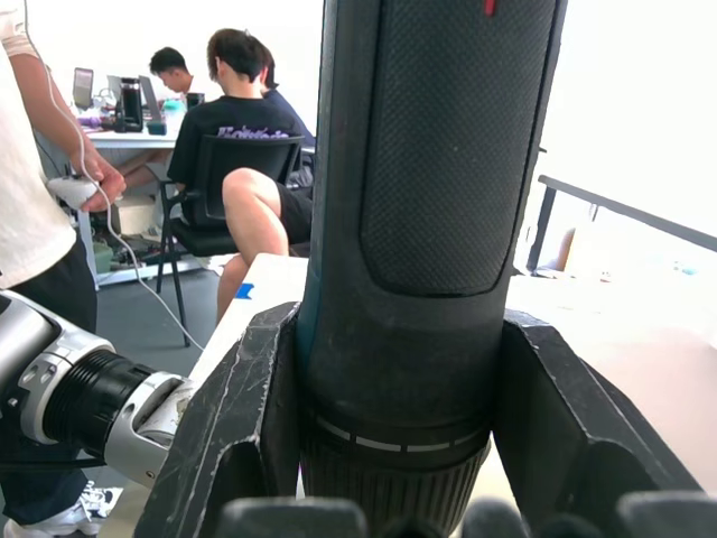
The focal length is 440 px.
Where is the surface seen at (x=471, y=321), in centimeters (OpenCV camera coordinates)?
(1.8, 0.9, 7.0)

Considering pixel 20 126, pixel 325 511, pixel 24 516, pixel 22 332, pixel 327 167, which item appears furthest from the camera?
pixel 24 516

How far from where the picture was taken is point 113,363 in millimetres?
276

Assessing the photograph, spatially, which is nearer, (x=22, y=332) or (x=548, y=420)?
(x=548, y=420)

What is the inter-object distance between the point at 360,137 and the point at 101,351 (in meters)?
0.29

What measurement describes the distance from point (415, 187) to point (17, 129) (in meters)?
0.81

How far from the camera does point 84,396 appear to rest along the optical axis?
10.19 inches

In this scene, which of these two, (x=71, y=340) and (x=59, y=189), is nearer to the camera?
(x=71, y=340)

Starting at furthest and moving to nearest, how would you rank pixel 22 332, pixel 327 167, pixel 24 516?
1. pixel 24 516
2. pixel 22 332
3. pixel 327 167

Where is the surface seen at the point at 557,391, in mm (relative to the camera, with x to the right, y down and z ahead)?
(29, 18, 62)

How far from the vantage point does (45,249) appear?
692 millimetres

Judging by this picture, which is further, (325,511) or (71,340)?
(71,340)

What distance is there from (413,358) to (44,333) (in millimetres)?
284

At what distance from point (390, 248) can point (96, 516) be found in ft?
4.03

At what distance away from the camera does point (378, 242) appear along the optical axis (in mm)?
64

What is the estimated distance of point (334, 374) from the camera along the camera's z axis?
0.07 metres

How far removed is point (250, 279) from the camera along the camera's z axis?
0.62 m

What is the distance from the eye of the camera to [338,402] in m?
0.07

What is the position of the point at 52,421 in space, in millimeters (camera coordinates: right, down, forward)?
(-180, 93, 256)

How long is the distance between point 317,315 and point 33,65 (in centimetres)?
88.9

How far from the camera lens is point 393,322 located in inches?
2.66

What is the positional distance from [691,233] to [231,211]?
3.384 ft

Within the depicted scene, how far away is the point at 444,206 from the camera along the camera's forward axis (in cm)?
6.2
